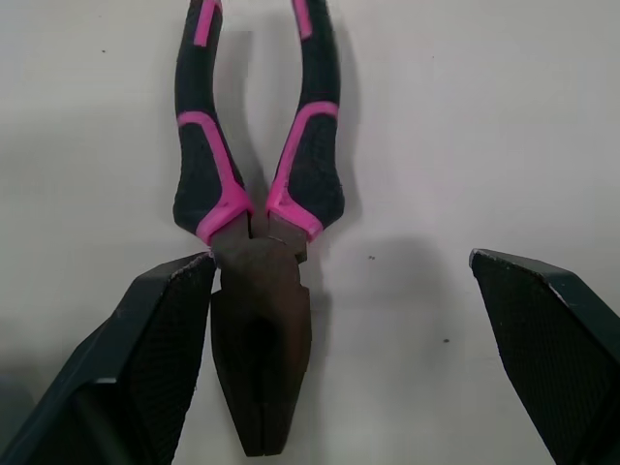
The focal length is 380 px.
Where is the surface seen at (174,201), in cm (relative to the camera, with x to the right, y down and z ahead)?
(-4.2, -1.0, 11.5)

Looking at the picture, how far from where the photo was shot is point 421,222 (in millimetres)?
118

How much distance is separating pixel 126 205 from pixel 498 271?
4.30 inches

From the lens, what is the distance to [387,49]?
149 millimetres

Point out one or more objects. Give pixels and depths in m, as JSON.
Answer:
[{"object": "pliers", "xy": [254, 290], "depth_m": 0.090}]

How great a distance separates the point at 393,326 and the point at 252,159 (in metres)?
0.070

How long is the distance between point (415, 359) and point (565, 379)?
39 mm

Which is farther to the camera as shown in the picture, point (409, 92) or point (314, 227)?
point (409, 92)

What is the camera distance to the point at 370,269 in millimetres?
111

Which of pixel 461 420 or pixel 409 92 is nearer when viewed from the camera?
pixel 461 420

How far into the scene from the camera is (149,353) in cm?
6.4

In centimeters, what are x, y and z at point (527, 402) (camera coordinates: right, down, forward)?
(4.5, 3.5, 7.7)

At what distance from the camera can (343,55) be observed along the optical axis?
0.484 feet

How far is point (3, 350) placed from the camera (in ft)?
0.331

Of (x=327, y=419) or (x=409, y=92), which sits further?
(x=409, y=92)

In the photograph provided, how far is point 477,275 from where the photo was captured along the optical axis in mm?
105

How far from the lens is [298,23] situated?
132 millimetres
